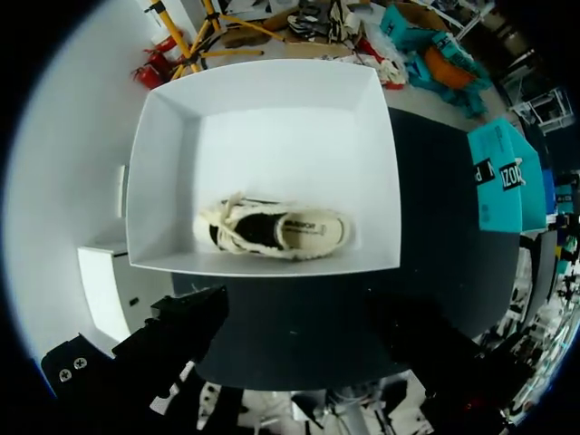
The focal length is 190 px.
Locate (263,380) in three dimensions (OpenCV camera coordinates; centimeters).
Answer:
(-7.8, 38.6, 34.8)

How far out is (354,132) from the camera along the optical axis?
0.341 meters

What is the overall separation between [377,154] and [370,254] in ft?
0.509

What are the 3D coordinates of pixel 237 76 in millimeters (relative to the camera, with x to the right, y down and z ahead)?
(-91, -233, 230)

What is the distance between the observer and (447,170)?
1.132 feet

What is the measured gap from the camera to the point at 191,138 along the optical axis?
340mm

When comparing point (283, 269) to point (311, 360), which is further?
point (311, 360)

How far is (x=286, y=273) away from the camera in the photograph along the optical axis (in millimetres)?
209

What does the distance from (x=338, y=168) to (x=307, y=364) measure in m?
0.428

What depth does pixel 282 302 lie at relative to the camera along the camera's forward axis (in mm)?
345

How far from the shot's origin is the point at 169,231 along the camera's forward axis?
319 mm

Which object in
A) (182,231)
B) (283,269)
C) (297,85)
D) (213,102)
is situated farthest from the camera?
(182,231)

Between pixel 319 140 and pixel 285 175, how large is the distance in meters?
0.096

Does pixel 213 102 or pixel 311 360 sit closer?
pixel 213 102

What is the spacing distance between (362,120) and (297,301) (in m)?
0.358

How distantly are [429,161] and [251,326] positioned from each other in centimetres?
53.1

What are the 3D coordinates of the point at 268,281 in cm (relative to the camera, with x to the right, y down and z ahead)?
(-4.9, 10.9, 34.4)

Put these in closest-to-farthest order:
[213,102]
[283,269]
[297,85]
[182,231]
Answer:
[283,269] → [297,85] → [213,102] → [182,231]

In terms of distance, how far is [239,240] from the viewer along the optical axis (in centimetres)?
26.0

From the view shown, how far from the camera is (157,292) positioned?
1.007m

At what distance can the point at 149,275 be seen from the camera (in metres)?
1.003

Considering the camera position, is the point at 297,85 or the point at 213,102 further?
the point at 213,102

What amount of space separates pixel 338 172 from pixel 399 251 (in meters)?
0.193
